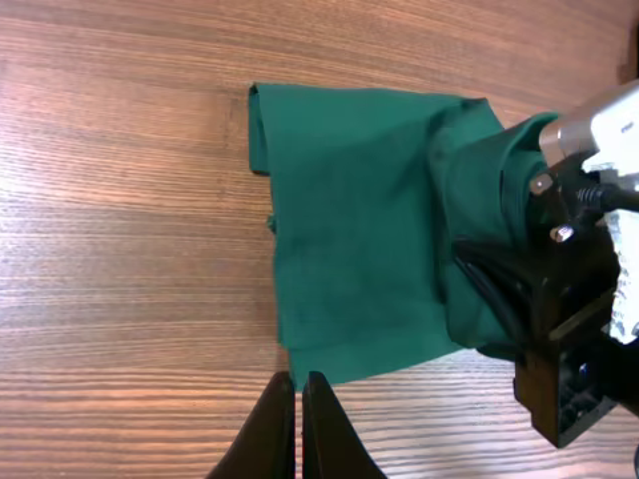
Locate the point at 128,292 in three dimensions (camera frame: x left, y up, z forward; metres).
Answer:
(0.144, -0.040, 0.319)

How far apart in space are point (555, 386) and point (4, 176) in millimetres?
356

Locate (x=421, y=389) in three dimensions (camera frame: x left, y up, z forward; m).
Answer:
(-0.092, -0.136, 0.395)

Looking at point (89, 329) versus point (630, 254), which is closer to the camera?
point (630, 254)

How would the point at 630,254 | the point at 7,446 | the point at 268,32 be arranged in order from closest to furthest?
the point at 630,254 → the point at 7,446 → the point at 268,32

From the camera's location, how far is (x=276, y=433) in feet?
0.217

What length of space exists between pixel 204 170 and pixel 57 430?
21.7cm

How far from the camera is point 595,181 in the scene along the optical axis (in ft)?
0.478

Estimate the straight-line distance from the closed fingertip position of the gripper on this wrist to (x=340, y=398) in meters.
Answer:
0.292

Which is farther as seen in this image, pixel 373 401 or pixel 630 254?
pixel 373 401

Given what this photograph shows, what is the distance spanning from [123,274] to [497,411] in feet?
1.190

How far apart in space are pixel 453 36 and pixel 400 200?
0.646ft

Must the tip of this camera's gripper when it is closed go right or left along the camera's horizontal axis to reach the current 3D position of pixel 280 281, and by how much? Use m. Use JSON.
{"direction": "left", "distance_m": 0.027}

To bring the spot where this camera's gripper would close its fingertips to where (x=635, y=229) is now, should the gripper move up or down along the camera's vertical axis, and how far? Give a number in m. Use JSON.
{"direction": "up", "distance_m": 0.037}

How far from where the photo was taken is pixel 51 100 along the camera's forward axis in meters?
0.313

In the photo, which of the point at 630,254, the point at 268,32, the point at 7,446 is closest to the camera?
the point at 630,254

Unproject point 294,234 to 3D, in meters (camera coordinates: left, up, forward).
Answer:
(0.020, 0.004, 0.351)

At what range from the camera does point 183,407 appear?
1.066 ft

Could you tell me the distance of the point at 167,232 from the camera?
0.332 meters

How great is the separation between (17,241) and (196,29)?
21.6cm

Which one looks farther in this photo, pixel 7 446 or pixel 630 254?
pixel 7 446

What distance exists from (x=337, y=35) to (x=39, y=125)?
261 mm

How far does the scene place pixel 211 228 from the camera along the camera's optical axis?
34.4 centimetres

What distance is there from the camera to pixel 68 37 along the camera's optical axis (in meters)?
0.321

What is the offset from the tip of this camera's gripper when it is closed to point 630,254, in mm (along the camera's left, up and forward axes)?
(-111, 29, 56)

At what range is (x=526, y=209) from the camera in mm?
211

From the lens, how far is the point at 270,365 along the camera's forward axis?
1.151 feet
